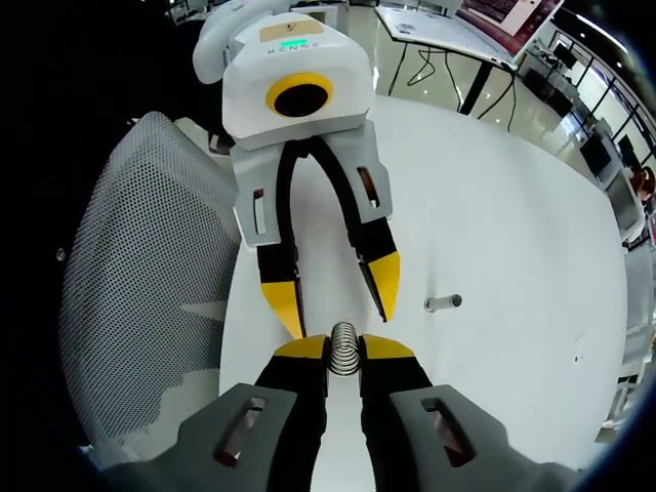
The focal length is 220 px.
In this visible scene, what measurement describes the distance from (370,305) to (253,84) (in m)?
0.207

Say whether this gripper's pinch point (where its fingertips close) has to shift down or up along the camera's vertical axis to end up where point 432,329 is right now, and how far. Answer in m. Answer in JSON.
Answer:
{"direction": "down", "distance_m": 0.031}

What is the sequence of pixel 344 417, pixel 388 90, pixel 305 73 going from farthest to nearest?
pixel 388 90 > pixel 344 417 > pixel 305 73

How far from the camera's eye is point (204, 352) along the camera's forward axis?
7.96 inches

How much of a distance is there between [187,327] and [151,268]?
78mm

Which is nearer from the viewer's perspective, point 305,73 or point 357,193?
point 305,73

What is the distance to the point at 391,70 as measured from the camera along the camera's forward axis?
65.3 centimetres

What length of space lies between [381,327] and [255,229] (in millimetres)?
159

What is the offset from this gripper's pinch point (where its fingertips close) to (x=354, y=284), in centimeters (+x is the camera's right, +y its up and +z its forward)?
(1.5, 1.9, 9.7)

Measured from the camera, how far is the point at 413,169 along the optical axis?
0.902ft

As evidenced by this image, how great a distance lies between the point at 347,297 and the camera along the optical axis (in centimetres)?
21.8

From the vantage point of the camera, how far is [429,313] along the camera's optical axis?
20.9 centimetres

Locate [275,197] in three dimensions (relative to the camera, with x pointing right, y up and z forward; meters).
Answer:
(-0.034, 0.025, 0.116)

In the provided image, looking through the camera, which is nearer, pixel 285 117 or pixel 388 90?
pixel 285 117

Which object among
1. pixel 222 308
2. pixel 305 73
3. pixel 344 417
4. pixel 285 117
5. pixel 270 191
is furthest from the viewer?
pixel 222 308

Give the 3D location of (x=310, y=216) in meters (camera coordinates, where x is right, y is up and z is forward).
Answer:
(-0.030, 0.030, 0.250)

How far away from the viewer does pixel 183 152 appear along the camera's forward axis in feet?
0.551

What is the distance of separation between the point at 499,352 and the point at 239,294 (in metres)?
0.322

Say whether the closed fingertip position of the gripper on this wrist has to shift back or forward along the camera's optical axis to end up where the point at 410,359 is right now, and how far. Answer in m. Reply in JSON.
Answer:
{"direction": "back", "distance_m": 0.049}

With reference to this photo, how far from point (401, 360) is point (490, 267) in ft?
0.742

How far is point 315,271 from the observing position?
0.748ft

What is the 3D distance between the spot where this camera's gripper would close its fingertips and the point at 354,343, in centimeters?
1.7

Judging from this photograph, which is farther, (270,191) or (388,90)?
(388,90)

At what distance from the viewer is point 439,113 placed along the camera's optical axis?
0.327 m

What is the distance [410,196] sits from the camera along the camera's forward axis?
260mm

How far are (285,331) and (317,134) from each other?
0.601ft

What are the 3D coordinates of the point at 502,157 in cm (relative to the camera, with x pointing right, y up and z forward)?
(31.2, 16.0, 29.4)
